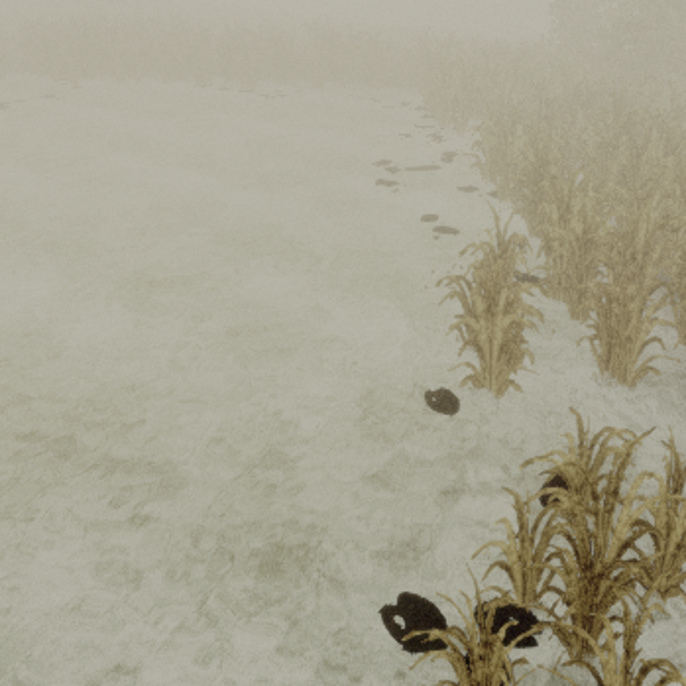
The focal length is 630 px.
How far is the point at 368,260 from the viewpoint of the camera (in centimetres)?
1087

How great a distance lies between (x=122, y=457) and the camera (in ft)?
22.5

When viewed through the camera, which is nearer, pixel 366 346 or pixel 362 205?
pixel 366 346

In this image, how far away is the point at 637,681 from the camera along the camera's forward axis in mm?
3250

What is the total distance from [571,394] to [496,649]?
13.7 ft

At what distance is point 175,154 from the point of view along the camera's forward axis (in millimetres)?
16050

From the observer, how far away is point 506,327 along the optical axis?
6.27 m

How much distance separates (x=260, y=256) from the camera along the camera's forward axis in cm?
1106

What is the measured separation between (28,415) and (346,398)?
11.7 feet

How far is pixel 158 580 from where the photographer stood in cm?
551

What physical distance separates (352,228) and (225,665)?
861 centimetres

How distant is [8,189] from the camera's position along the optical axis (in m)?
13.7

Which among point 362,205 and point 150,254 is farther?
point 362,205

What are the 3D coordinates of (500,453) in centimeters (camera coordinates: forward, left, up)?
(649, -168, -116)

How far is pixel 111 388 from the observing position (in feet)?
25.9

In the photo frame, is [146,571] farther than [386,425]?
No

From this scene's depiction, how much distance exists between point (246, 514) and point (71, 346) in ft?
13.2

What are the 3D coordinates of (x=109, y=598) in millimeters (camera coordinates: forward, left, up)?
(5382, 1874, -2083)

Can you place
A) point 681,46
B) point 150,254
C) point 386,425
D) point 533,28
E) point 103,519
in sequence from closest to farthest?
1. point 103,519
2. point 386,425
3. point 150,254
4. point 681,46
5. point 533,28

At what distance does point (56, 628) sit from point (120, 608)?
469mm

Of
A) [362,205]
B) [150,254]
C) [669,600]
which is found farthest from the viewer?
[362,205]

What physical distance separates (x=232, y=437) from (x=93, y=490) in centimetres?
144

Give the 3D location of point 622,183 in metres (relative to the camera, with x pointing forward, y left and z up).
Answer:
(10.15, -4.74, 2.69)
